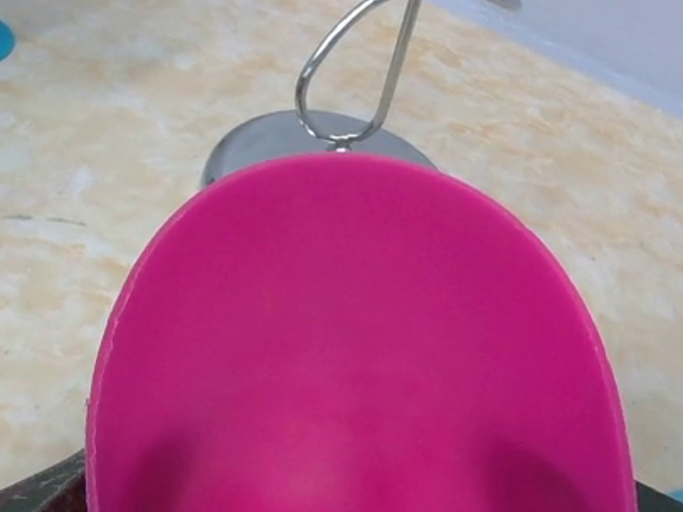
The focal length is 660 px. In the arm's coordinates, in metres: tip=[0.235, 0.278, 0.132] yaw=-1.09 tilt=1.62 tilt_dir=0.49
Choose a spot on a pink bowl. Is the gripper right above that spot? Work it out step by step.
Pink bowl: at (362, 506)
Going straight down, the gripper lands at: (340, 433)
Error right in the picture ≈ 0.003 m
Error up in the picture ≈ -0.025 m
Picture right, in the arm's axes = (cos(yaw), sin(yaw)) = (cos(-1.09), sin(-1.09)) = (0.462, -0.887)
Picture up, in the arm's axes = (-sin(yaw), cos(yaw)) = (0.887, 0.462)
Move = error right · picture right + error up · picture up = 0.003 · (0.462, -0.887) + (-0.025) · (0.887, 0.462) = (-0.021, -0.014) m
New position = tip + move = (0.235, 0.278) + (-0.021, -0.014) = (0.214, 0.264) m
Distance to move = √((-0.021)² + (-0.014)²) = 0.025 m
Lined up (within 0.02 m)? 0.025 ≥ 0.02, so no
